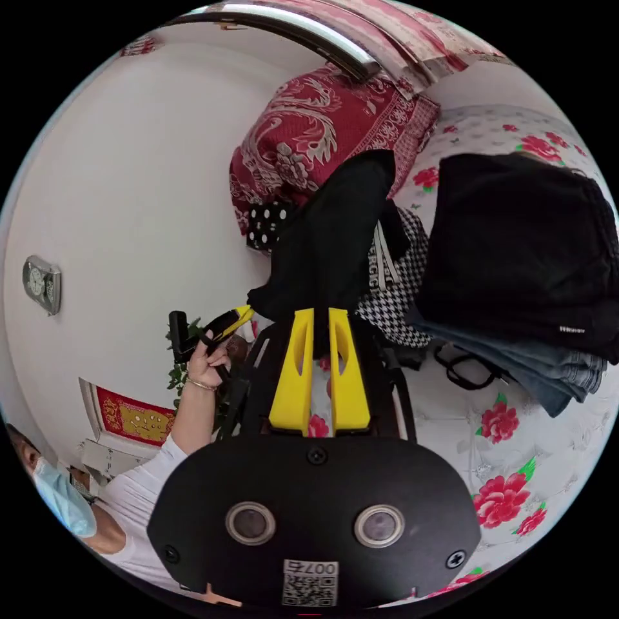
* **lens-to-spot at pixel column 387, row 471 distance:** 3.8 cm.
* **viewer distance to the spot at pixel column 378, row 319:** 27.0 cm.
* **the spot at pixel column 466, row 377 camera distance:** 25.7 cm.
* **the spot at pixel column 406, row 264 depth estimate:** 24.4 cm.
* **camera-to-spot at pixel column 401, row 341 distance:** 28.1 cm.
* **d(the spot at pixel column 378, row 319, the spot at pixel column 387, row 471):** 25.0 cm.
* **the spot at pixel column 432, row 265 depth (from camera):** 19.1 cm.
